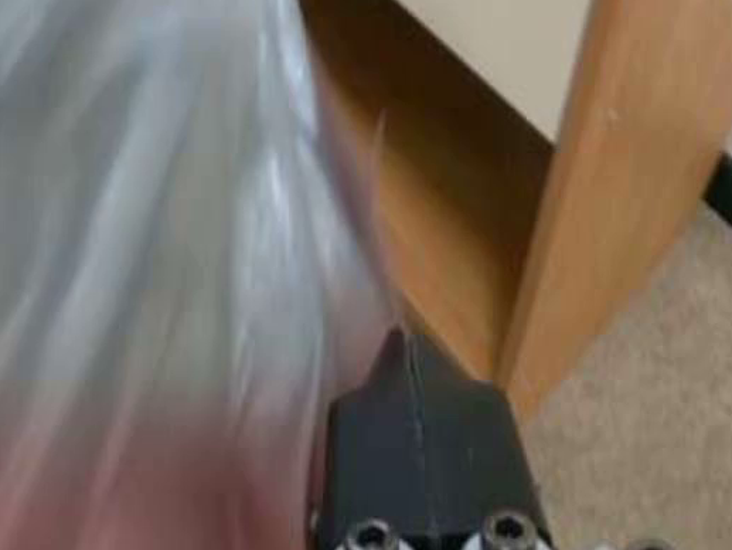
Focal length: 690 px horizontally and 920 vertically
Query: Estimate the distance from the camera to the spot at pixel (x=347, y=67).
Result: approximately 28.7 in
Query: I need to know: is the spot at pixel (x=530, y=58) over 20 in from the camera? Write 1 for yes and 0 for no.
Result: 0
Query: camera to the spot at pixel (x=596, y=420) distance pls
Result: approximately 25.5 in
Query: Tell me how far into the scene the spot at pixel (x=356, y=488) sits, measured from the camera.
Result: approximately 4.2 in
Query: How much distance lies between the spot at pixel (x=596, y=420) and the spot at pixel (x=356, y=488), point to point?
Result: approximately 23.2 in
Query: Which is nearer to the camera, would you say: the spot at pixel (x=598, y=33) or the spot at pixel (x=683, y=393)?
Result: the spot at pixel (x=598, y=33)
